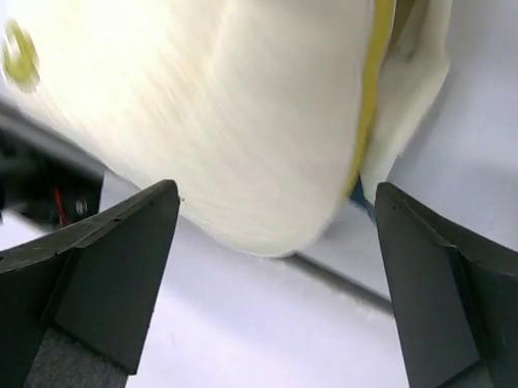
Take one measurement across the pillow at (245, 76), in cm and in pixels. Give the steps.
True size ≈ 35.6 cm
Edges: (3, 76), (445, 76)
Apparent size = 445 - 3 = 442 px
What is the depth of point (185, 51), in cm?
27.4
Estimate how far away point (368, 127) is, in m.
0.243
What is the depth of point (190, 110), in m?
0.277
